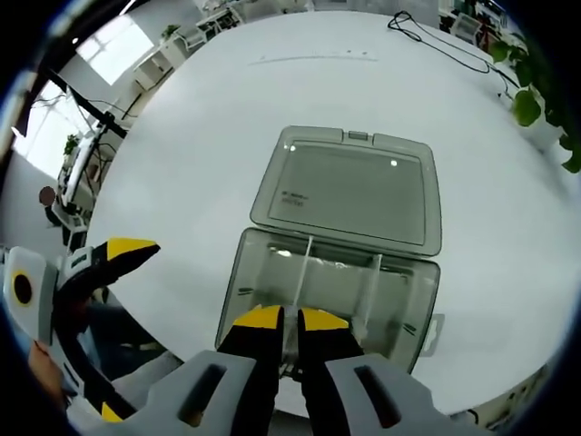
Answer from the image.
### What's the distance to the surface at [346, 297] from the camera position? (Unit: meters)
Maybe 0.161 meters.

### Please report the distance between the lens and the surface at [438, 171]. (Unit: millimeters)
Close to 170 millimeters.

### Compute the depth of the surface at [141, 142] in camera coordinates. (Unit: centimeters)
It's roughly 35.7 centimeters from the lens.

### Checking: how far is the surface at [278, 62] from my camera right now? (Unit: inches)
The surface at [278, 62] sits about 12.0 inches away.

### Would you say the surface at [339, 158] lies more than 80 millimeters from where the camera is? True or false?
True.

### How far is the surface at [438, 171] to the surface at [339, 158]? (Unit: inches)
roughly 4.9 inches

